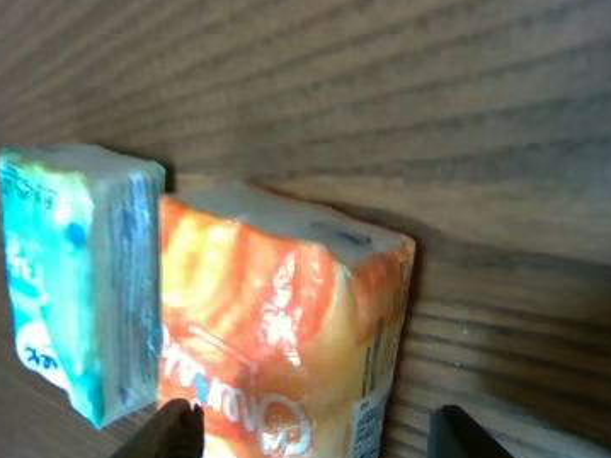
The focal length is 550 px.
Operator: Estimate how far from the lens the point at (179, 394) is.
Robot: 11.7 centimetres
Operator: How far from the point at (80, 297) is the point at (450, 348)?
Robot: 9.6 centimetres
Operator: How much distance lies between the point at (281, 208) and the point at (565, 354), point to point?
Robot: 6.1 centimetres
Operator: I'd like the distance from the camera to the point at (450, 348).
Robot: 10.8 centimetres
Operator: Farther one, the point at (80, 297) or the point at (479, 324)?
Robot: the point at (80, 297)
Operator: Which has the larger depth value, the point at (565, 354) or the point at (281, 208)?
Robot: the point at (281, 208)
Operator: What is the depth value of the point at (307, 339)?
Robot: 9.5 centimetres
